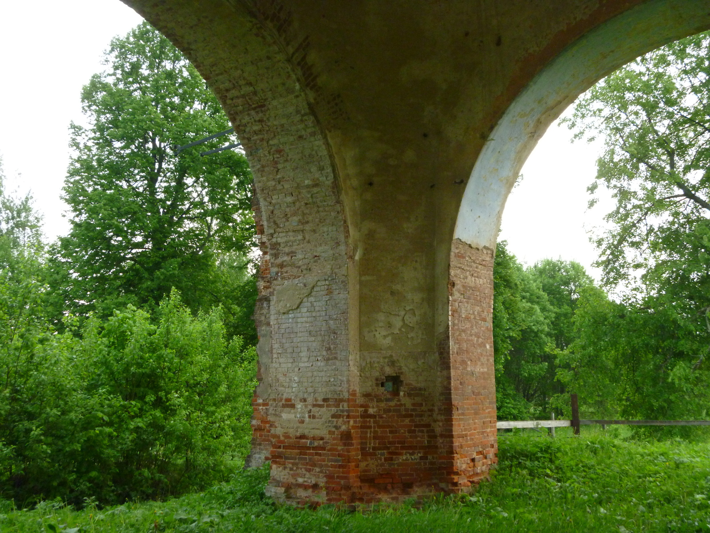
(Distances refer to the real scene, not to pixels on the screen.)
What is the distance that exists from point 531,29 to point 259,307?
4.67 m

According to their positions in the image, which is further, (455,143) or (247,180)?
(247,180)

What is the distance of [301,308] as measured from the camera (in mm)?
6945

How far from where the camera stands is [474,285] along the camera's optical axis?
24.2 feet

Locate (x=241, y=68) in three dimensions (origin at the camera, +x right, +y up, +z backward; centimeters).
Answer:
(-122, 212, -631)

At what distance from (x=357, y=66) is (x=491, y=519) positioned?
4.96 metres

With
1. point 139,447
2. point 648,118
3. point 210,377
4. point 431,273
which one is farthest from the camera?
point 648,118

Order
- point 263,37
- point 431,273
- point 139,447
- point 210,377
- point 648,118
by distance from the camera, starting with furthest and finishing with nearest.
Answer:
point 648,118
point 210,377
point 139,447
point 431,273
point 263,37

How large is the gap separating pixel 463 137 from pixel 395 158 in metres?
0.84

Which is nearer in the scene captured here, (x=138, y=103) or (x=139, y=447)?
(x=139, y=447)

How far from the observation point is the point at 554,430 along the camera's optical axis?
1270 cm

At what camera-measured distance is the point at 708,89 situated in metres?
13.8

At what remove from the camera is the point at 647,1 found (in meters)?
5.64

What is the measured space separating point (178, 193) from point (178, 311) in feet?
17.0

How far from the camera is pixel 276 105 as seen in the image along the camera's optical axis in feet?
21.6

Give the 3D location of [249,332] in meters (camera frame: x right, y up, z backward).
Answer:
(-3.03, -1.89, -16.86)

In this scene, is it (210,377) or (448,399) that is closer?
(448,399)

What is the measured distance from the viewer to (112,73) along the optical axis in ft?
56.7

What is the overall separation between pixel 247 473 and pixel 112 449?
2.41 metres

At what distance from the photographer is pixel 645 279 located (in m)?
14.3

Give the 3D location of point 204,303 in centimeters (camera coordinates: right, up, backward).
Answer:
(-434, -107, -1697)

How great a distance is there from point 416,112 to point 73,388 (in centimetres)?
606

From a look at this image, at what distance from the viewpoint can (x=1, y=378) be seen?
7.69 metres
